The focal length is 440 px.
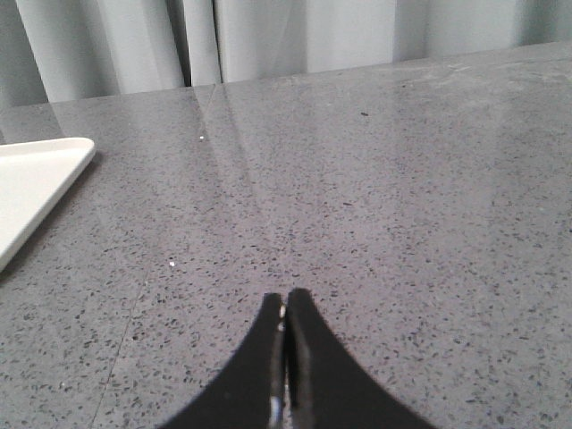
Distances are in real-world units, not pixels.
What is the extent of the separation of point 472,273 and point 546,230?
59 mm

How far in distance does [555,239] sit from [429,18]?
46.2cm

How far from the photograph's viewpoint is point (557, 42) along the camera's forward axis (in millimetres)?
596

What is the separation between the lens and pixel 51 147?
1.371 feet

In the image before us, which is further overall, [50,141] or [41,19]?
[41,19]

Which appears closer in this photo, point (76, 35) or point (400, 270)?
point (400, 270)

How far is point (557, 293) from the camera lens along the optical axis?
20.4 centimetres

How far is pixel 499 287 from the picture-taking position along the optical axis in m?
0.211

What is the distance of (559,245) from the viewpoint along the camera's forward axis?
0.765 feet

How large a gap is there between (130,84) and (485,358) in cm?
56.7

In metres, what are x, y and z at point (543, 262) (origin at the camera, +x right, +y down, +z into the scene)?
(0.131, 0.029, 0.223)

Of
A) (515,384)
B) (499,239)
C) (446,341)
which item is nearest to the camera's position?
(515,384)

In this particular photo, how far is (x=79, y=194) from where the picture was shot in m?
0.348

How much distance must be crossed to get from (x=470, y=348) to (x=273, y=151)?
24.0cm

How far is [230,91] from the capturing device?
0.558 m

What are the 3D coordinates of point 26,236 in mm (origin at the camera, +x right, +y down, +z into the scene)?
(-163, 21, 282)

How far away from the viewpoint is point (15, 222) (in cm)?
31.3

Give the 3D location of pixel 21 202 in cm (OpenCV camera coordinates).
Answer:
(-20.1, -0.1, 34.1)

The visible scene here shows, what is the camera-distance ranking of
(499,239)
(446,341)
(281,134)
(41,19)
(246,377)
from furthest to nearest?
(41,19)
(281,134)
(499,239)
(446,341)
(246,377)

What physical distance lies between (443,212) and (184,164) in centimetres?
21.5

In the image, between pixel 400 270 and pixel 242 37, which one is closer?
pixel 400 270

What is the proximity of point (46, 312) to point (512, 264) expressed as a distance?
240mm

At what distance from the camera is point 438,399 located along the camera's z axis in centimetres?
16.5
